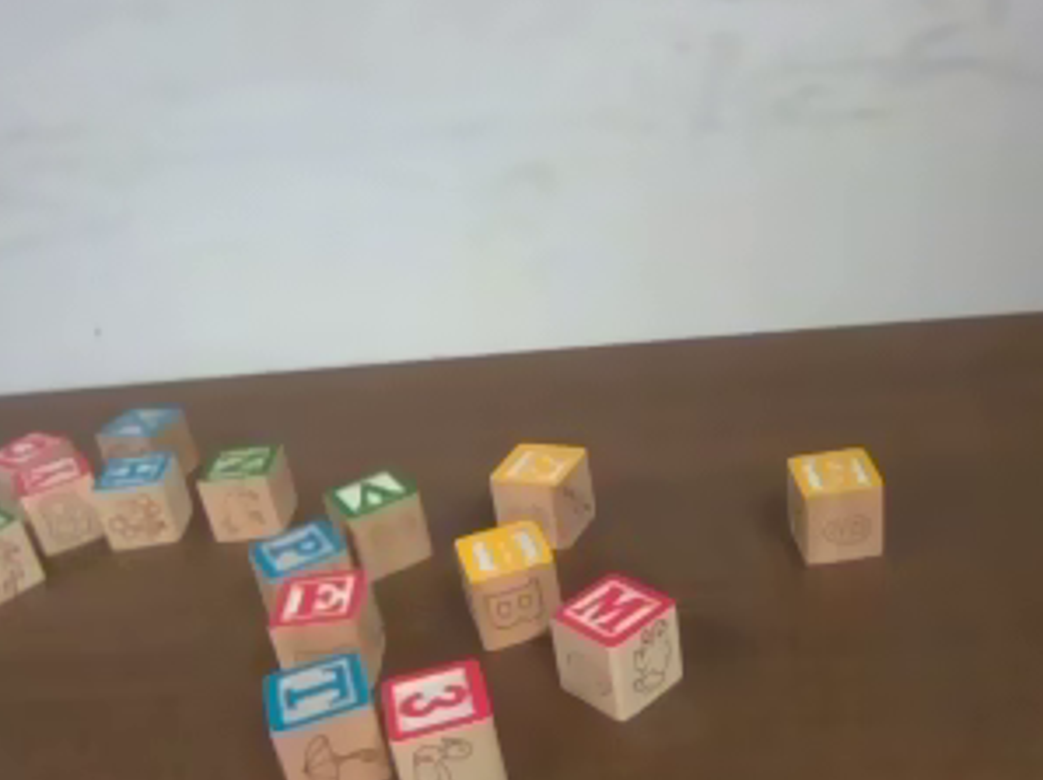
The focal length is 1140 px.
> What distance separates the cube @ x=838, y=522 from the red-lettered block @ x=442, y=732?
17.2 centimeters
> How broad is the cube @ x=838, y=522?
3.6 centimeters
